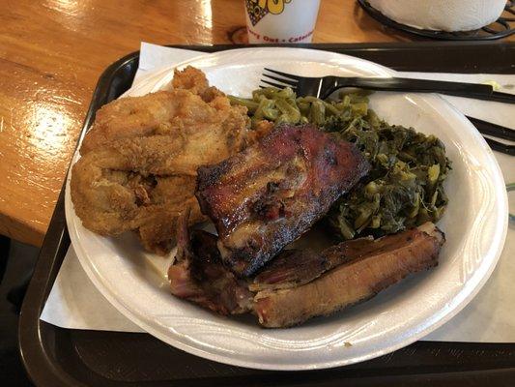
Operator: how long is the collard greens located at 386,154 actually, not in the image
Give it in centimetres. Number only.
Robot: 15.0
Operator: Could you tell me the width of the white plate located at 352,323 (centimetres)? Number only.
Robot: 24.7
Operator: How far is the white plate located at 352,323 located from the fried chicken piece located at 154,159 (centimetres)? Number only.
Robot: 16.3
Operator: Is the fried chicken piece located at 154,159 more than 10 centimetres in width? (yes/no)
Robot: Yes.
